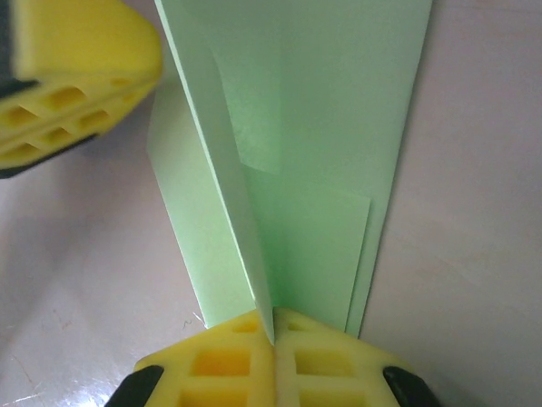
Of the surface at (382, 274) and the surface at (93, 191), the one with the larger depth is the surface at (93, 191).
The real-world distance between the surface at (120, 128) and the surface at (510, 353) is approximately 15.3cm.
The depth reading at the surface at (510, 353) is 6.5cm.
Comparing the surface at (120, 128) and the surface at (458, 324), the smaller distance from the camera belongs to the surface at (458, 324).
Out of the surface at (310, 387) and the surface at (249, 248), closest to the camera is the surface at (310, 387).
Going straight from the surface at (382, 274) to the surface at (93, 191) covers 13.9cm.
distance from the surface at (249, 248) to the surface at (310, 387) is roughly 4.6cm
